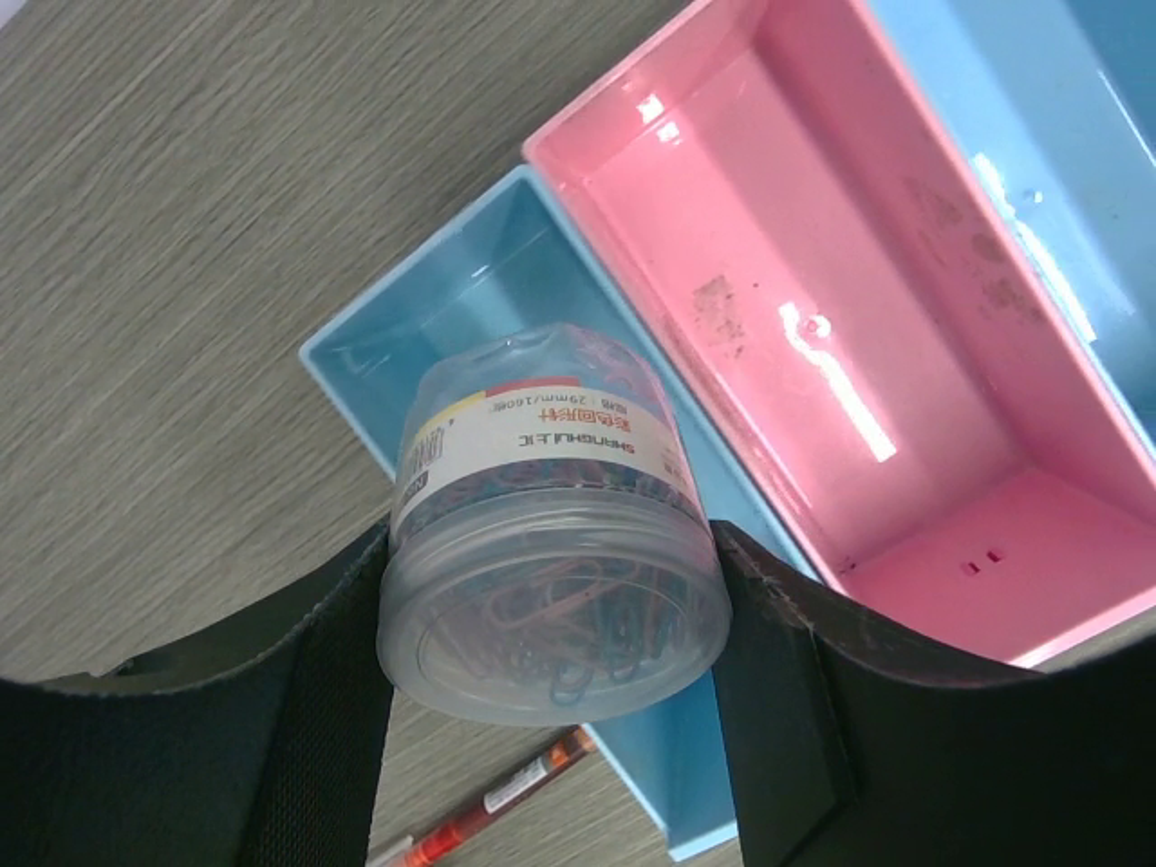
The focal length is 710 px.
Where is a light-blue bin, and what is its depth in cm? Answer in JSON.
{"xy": [508, 270], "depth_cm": 23.3}
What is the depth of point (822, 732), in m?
0.080
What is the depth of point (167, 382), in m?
0.258
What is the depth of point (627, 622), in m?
0.109
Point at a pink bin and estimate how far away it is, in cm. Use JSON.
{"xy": [761, 172], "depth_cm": 21.6}
